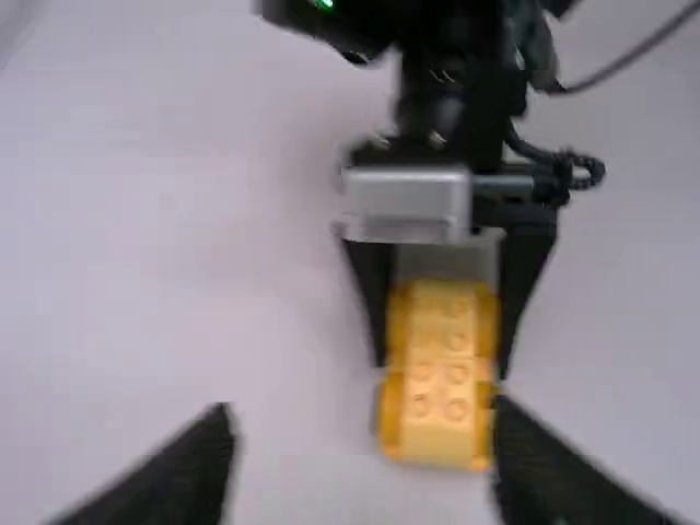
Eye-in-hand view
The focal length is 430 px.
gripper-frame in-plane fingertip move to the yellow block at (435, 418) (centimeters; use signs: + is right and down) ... +3.5, +7.8
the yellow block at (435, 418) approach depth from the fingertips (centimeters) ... 7.7
